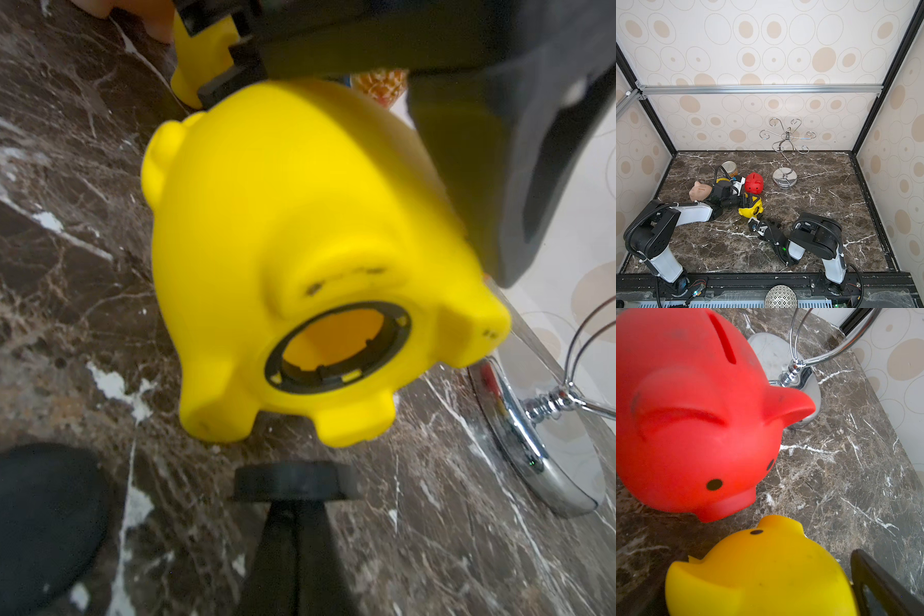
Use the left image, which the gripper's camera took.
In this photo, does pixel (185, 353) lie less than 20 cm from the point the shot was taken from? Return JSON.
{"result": true}
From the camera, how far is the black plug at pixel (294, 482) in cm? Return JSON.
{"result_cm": 7.9}
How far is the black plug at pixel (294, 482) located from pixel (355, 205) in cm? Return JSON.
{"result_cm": 5.9}
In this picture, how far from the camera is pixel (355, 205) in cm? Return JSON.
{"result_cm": 6.9}
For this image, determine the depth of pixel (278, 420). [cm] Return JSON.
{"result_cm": 14.4}
